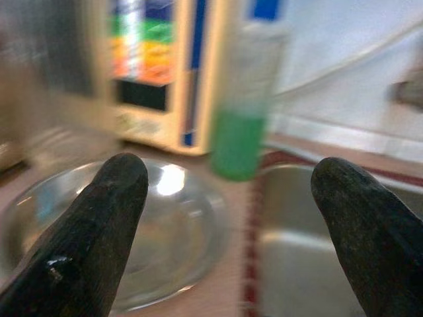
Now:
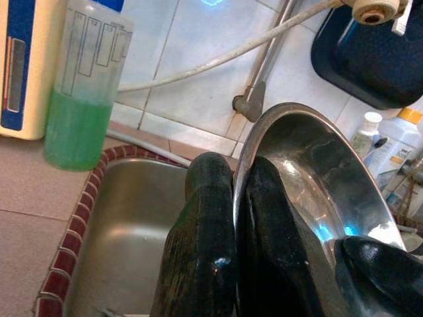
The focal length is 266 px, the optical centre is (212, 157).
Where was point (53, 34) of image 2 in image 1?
[219, 59]
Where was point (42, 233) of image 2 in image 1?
[226, 243]
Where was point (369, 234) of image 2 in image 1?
out of view
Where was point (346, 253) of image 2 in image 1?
out of view
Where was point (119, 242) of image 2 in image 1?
[273, 247]
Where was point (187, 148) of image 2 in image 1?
[334, 148]
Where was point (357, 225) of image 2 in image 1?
out of view
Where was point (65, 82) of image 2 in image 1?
[230, 101]
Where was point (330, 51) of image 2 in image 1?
out of view
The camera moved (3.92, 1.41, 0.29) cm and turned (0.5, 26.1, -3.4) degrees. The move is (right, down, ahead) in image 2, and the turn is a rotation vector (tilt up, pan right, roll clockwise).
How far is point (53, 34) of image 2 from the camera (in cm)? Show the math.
Match in image 1: (219, 59)
Lens distortion: small
Corrected for the turn = (219, 59) rotated by (-0.5, -26.1, 3.4) degrees = (97, 49)
Parallax in x = 97 - 53 = 44 px
Pixels from centre = 97 - 212 = -115 px
Depth = (focal length × move right - pixels from centre × move ahead) / parallax = (266 × 3.92 - (-115) × 0.29) / 44 = (1042.72 - (-33.35)) / 44 = 1076.07 / 44 = 24.5 cm
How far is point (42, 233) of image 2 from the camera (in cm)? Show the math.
Match in image 1: (226, 243)
Lens distortion: small
Corrected for the turn = (226, 243) rotated by (-0.5, -26.1, 3.4) degrees = (93, 250)
Parallax in x = 93 - 42 = 51 px
Pixels from centre = 93 - 212 = -119 px
Depth = (focal length × move right - pixels from centre × move ahead) / parallax = (266 × 3.92 - (-119) × 0.29) / 51 = (1042.72 - (-34.51)) / 51 = 1077.23 / 51 = 21.1 cm
